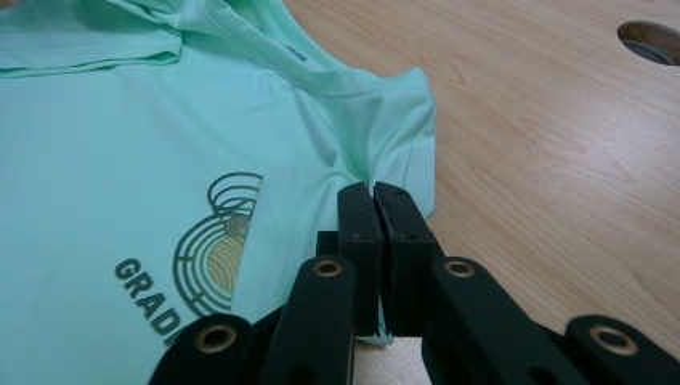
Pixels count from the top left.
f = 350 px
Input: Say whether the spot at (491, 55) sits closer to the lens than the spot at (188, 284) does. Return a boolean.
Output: false
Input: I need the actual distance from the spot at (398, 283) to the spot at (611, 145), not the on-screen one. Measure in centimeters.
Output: about 17.7 centimetres
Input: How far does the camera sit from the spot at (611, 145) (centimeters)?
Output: about 18.5 centimetres
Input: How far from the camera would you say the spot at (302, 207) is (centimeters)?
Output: about 14.4 centimetres
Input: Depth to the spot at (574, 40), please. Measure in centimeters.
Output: about 23.3 centimetres
